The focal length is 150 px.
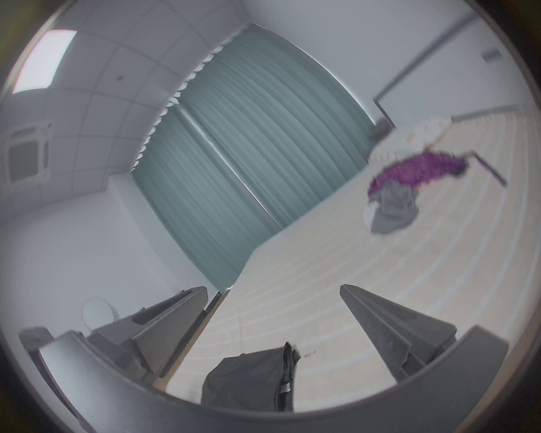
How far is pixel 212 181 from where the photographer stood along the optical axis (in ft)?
6.005

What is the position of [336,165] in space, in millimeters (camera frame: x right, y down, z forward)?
(745, -583, 1521)

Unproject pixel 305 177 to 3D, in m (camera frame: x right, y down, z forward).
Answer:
(0.400, -0.447, 1.618)

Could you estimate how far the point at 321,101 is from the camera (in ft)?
4.389

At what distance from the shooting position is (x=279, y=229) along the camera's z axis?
1838mm

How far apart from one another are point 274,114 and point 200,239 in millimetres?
2009

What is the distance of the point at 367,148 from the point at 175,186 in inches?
104.82

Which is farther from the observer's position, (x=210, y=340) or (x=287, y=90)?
(x=287, y=90)

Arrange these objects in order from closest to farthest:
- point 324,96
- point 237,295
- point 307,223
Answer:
point 237,295 → point 307,223 → point 324,96

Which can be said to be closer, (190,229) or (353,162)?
(353,162)

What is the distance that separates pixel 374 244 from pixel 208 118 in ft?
7.003

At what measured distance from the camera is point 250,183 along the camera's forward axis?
5.721 ft

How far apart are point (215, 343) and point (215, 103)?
231.8 centimetres

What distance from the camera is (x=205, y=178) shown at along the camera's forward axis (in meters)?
1.840

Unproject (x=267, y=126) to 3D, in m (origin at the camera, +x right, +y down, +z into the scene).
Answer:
(-0.032, -1.040, 1.520)

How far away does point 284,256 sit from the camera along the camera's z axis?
2.981 feet

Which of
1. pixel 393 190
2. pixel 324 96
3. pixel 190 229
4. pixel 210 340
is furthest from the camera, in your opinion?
pixel 190 229

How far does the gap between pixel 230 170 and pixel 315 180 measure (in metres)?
1.032

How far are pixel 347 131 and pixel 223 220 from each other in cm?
191.9

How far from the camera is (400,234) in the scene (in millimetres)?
359

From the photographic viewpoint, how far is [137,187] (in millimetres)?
2098

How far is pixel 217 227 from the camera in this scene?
6.599ft

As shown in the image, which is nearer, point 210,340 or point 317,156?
point 210,340
